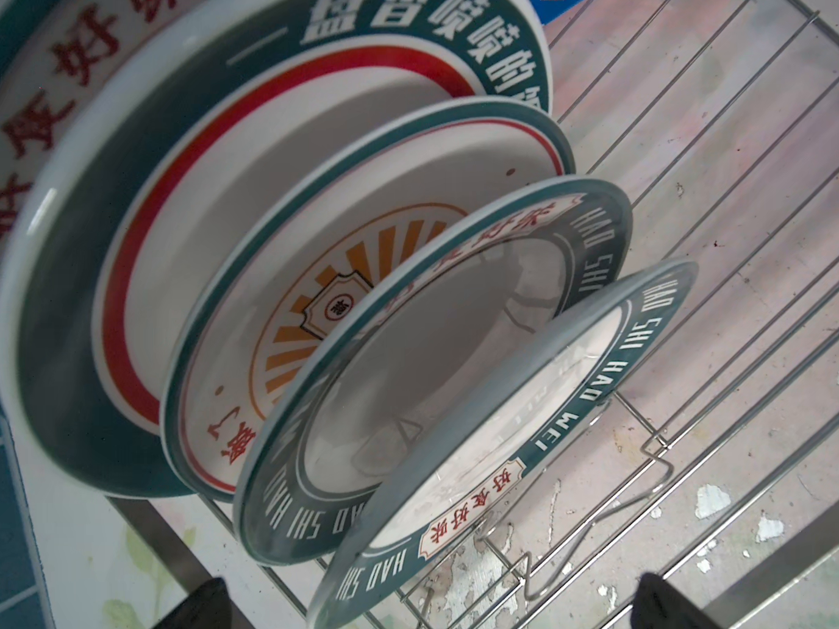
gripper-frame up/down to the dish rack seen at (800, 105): Up 102 mm.
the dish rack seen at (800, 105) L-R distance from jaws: Right 212 mm.
